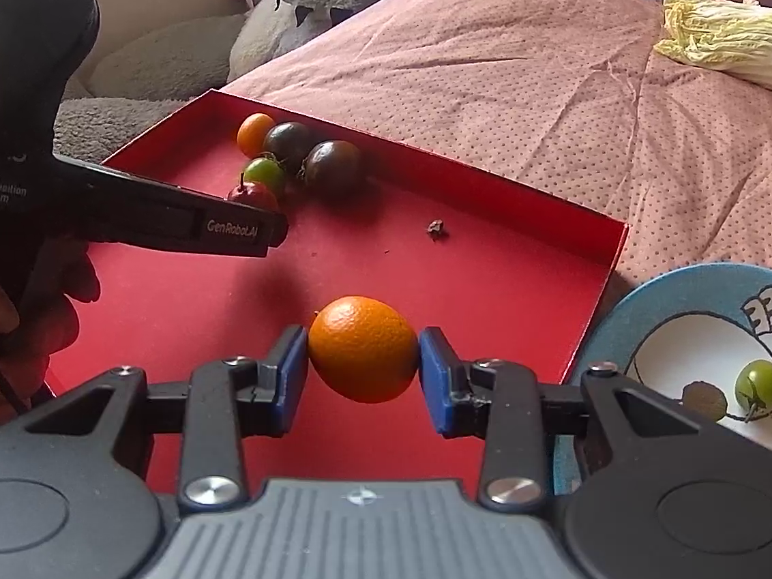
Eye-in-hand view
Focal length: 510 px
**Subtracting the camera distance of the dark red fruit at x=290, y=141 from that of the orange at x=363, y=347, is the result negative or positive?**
negative

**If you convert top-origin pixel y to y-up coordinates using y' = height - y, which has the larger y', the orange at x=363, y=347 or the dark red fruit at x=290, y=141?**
the dark red fruit

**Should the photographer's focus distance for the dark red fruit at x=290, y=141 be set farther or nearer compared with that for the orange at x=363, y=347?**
farther

